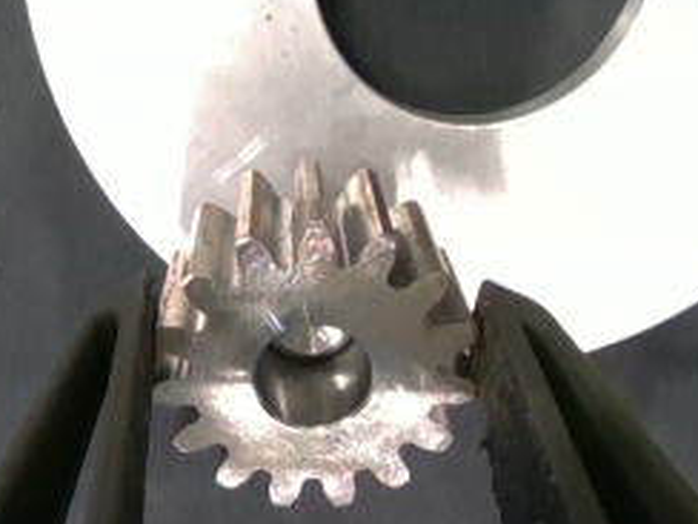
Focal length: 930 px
I want to know how far point column 318, row 127 is from the camera.
15.5 cm

Tell me the distance from the camera to the white carrier disc seen at column 178, row 27.
14.7 cm

Quick sanity check: point column 130, row 304 more than 6 cm out from the camera?
Yes

between point column 622, row 10 and point column 301, row 465 which is further from camera
Point column 622, row 10

